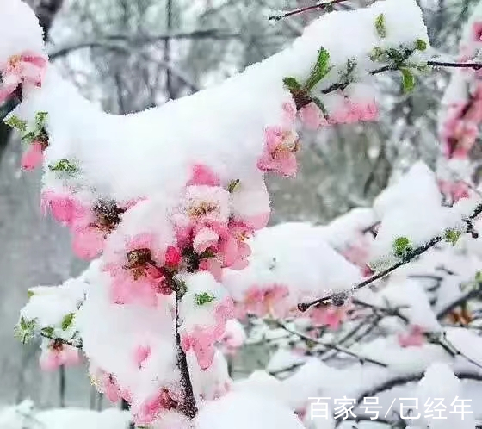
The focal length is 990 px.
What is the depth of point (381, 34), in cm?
54.1
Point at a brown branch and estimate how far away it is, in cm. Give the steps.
Position in the image: (183, 364)
Edges: (173, 280), (190, 418)
Span in the image = sqrt((190 - 173)**2 + (418 - 280)**2) = 139 px
Real span ~ 7.0 cm
Distance from the camera = focal length * real span / span in the image = 990 * 7.0 / 139 = 49.9 cm
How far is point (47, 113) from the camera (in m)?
0.525
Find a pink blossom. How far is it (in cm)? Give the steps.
Position in the image: (138, 272)
Edges: (132, 302), (145, 233)
Span in the image = sqrt((145 - 132)**2 + (302 - 233)**2) = 70 px
Real span ~ 3.3 cm
Distance from the camera = focal length * real span / span in the image = 990 * 3.3 / 70 = 46.7 cm
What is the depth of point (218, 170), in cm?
48.6
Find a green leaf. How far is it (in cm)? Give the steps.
Position in the image: (318, 69)
Edges: (309, 90), (327, 51)
Span in the image = sqrt((327 - 309)**2 + (90 - 51)**2) = 43 px
Real span ~ 2.2 cm
Distance from the camera = focal length * real span / span in the image = 990 * 2.2 / 43 = 50.7 cm
